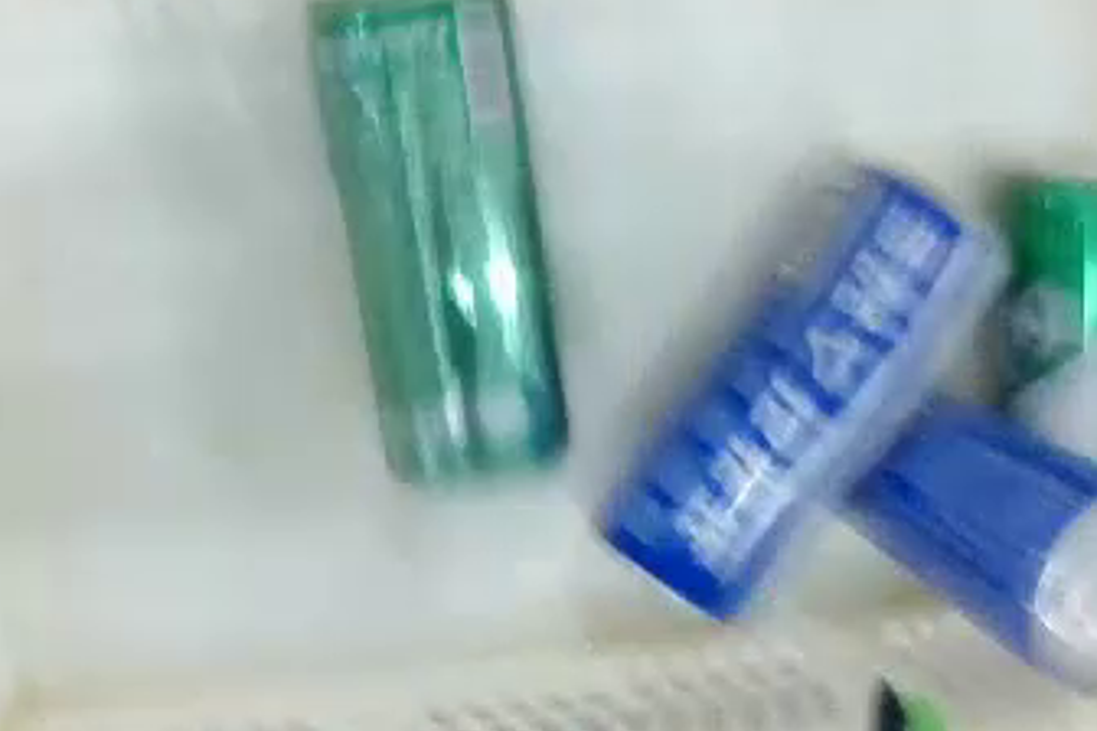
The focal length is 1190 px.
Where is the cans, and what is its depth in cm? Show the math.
Position in the image: (791, 429)
Edges: (669, 587), (935, 196)
Apparent size = √((935 - 669)² + (587 - 196)²) = 473 px
Actual size ≈ 12.9 cm
Depth = focal length × actual size / apparent size = 1190 × 12.9 / 473 = 32.5 cm
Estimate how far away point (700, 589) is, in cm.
31.7
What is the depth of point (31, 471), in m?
0.332
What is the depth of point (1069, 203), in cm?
30.5
